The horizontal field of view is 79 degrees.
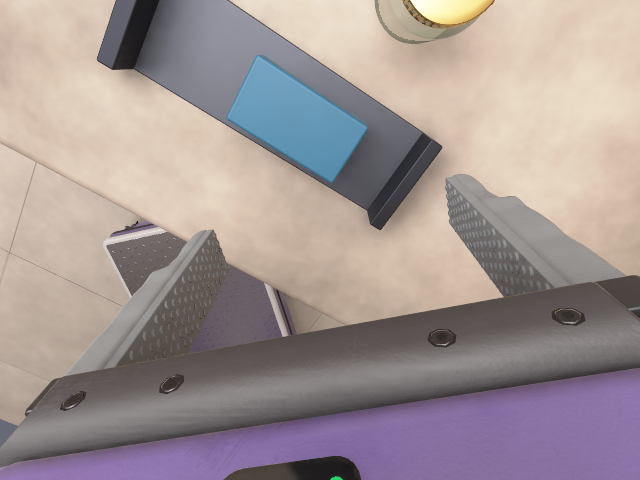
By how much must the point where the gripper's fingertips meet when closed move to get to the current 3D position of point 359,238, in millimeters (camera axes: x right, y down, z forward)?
(40, 5, 255)

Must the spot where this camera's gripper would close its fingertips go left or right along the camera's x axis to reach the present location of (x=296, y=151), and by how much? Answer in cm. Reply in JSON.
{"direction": "left", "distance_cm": 2.6}

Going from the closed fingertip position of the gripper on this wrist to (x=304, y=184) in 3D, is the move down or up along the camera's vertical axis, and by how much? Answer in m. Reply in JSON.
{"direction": "up", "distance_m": 0.054}

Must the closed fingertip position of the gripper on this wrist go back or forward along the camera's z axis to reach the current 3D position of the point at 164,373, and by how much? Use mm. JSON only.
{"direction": "back", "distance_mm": 110}

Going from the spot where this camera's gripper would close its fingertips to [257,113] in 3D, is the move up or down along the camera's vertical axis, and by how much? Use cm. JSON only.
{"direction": "up", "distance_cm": 10.1}

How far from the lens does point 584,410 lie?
0.157 feet

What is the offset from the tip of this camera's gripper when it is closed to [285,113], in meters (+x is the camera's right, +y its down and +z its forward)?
(-0.034, -0.101, 0.142)

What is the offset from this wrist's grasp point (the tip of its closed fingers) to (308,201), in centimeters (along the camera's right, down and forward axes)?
(-1.8, -3.6, 23.8)

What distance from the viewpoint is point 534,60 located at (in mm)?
359

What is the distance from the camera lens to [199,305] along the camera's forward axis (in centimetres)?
15.6

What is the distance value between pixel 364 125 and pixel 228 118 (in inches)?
4.60

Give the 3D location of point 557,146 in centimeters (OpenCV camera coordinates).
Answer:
(24.1, -9.5, 39.1)

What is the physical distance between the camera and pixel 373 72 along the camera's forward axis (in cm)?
36.7

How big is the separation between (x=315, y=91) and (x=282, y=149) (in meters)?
0.056

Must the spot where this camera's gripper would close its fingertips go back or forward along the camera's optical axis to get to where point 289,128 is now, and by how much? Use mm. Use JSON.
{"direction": "forward", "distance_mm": 147}

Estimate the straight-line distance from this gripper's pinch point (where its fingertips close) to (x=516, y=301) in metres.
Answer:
0.121

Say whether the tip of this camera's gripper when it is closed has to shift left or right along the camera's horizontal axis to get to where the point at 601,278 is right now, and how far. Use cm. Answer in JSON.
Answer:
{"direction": "right", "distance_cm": 5.8}

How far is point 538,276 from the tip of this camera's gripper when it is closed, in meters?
0.103

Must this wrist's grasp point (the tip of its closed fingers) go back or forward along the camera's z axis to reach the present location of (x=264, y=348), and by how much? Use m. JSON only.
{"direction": "back", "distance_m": 0.110}

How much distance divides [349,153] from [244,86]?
0.342 feet
